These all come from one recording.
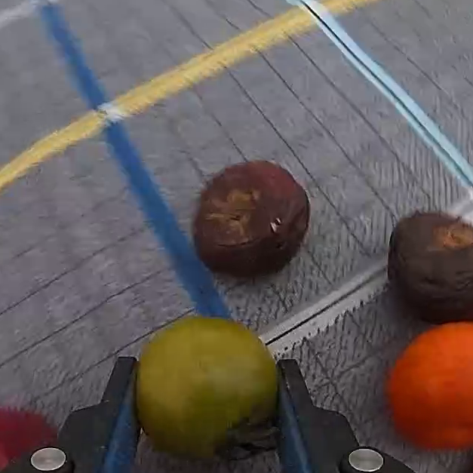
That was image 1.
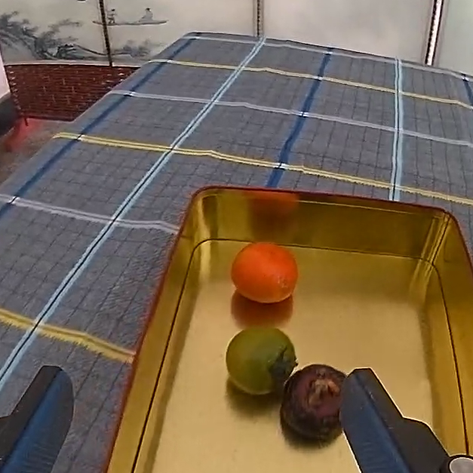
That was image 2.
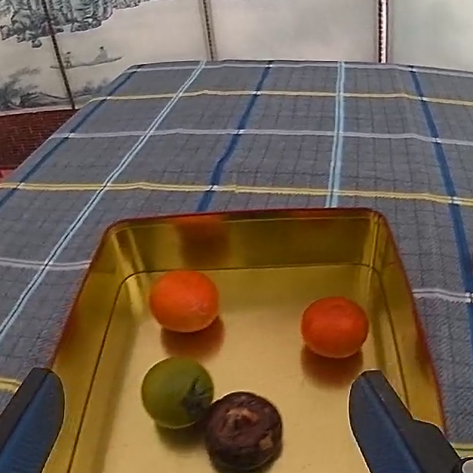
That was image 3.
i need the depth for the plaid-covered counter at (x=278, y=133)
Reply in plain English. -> That's 46.4 centimetres.
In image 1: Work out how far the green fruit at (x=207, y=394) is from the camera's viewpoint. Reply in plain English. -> Roughly 10.4 centimetres from the viewpoint.
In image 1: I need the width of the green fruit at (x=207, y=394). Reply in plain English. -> 3.5 centimetres or so.
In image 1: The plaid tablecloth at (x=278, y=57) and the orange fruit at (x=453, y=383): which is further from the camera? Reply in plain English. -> The plaid tablecloth is more distant.
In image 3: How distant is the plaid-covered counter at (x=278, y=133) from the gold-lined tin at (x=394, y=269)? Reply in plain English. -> The distance is about 25.9 centimetres.
